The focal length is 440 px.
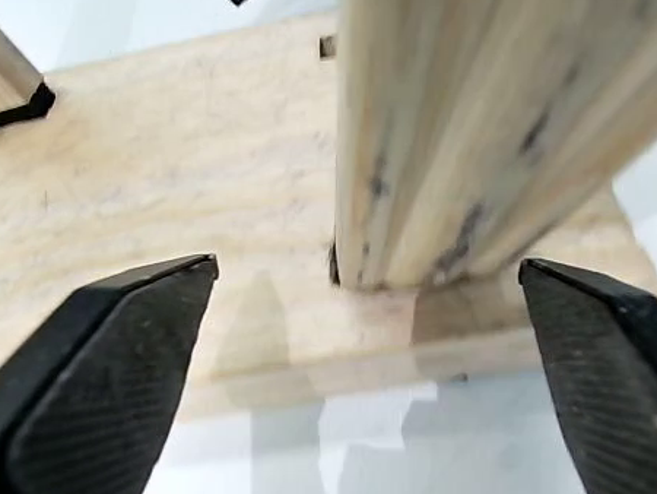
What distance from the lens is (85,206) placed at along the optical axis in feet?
0.51

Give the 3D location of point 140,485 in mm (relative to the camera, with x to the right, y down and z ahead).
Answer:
(-30, 38, 75)

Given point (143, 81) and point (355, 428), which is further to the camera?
point (143, 81)

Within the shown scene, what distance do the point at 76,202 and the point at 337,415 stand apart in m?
0.11

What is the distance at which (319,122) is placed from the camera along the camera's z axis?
14.9cm

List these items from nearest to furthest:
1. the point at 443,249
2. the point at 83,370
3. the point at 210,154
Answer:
the point at 83,370 → the point at 443,249 → the point at 210,154

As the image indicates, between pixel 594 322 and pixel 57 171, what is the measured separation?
17.0cm

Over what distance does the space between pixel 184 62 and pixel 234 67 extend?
22 millimetres

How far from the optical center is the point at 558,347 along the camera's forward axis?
7.6 centimetres

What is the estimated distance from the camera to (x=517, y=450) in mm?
107

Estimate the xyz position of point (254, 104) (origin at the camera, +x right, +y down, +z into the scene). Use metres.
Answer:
(-0.025, -0.050, 0.159)

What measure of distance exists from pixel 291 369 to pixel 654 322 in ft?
0.27

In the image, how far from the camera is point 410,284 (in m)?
0.11

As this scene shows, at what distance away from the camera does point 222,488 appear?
118mm

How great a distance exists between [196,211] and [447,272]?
72mm

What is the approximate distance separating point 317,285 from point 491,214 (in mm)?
51

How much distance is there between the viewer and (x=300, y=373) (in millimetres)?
116

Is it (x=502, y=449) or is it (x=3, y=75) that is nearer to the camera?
(x=502, y=449)

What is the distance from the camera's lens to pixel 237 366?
4.51 inches

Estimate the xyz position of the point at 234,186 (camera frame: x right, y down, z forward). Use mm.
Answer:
(-29, -19, 144)

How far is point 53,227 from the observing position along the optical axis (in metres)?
0.14

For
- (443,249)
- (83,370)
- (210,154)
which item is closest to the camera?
(83,370)

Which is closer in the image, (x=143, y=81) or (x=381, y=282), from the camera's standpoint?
(x=381, y=282)
